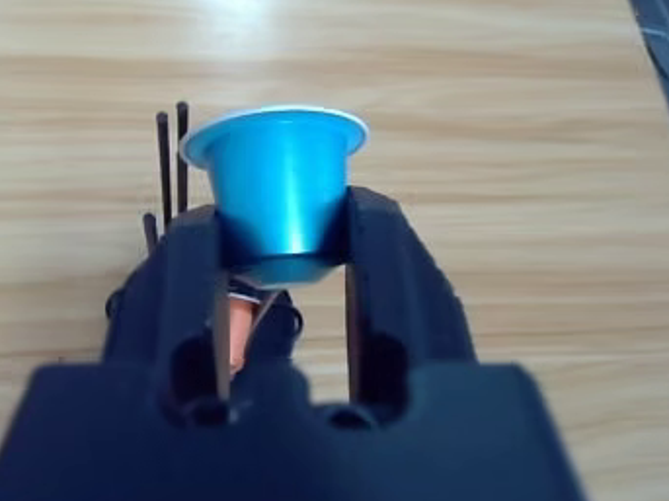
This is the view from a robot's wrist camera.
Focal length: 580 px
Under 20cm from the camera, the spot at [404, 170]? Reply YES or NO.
NO
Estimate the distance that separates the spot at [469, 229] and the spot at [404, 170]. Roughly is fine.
The 3D distance between the spot at [469, 229] and the spot at [404, 170] comes to 6cm.
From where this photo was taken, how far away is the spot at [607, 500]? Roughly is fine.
From where the picture was taken, the spot at [607, 500] is about 38cm away.
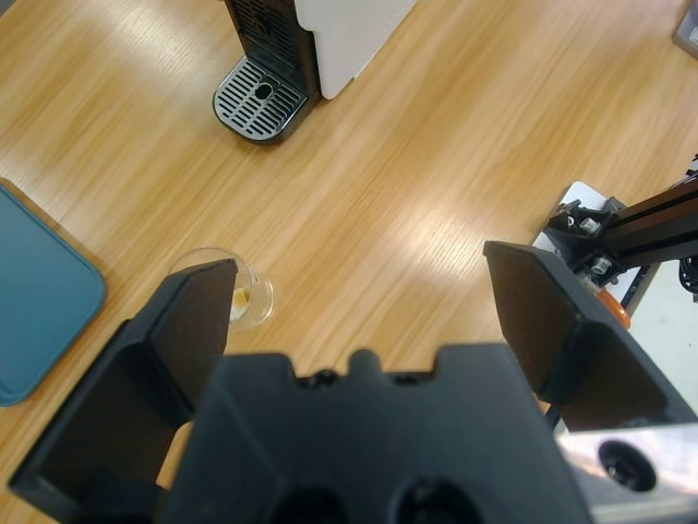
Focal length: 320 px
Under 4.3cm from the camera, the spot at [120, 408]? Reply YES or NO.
NO
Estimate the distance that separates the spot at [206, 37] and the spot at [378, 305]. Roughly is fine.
The 3D distance between the spot at [206, 37] and the spot at [378, 305] comes to 37cm.
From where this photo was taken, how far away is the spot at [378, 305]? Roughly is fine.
From where the picture was taken, the spot at [378, 305] is about 34cm away.
